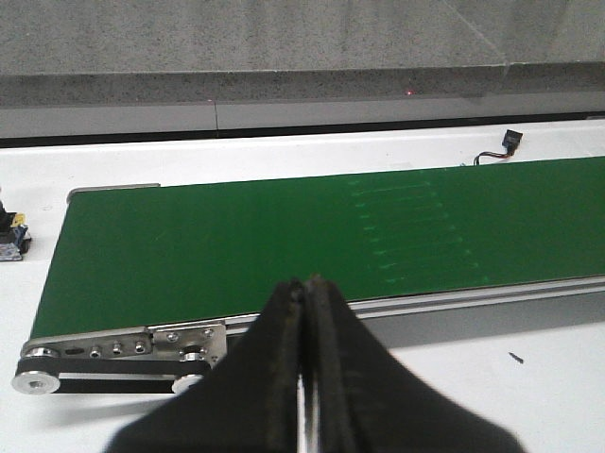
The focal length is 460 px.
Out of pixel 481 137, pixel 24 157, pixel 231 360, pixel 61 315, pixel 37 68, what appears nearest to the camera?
pixel 231 360

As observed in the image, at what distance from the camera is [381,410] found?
0.06m

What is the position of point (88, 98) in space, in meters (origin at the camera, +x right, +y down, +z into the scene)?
(-0.247, -0.123, 0.537)

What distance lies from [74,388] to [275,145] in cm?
37.1

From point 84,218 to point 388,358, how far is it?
1.220ft

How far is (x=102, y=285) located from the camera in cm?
34.1

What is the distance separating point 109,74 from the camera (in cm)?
52.2

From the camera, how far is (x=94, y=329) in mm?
312

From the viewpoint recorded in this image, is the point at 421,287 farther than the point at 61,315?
Yes

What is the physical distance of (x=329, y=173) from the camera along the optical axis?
1.856 ft

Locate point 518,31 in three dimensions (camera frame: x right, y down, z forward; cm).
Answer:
(31.4, -25.4, 68.1)

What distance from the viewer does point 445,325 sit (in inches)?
16.26

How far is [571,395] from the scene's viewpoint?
14.48 inches

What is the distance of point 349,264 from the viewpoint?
368mm

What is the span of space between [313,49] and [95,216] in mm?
351

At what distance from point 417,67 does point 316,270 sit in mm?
336

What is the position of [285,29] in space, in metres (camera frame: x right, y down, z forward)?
(-0.024, -0.244, 0.645)

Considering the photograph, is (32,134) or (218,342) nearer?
(218,342)

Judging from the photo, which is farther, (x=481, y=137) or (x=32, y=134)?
(x=481, y=137)

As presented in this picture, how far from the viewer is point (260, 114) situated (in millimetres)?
602

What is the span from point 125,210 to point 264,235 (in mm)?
123

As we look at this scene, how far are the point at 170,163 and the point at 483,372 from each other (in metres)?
0.40

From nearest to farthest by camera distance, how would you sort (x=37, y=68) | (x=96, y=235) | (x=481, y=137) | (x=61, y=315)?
(x=61, y=315) → (x=96, y=235) → (x=37, y=68) → (x=481, y=137)
